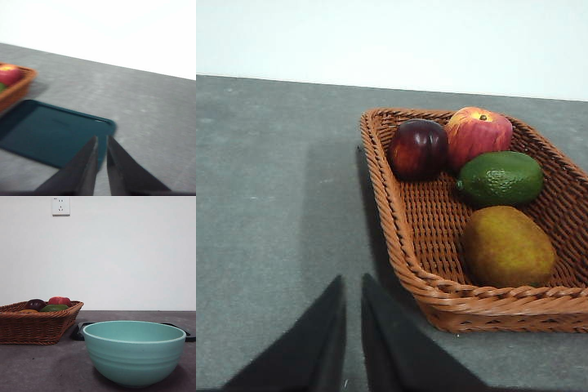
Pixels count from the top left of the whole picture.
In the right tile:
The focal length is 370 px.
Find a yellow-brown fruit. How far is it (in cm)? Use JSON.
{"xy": [508, 246], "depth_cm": 25.3}
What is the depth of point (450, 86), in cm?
72.6
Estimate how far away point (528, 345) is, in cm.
24.8
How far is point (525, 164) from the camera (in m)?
0.342
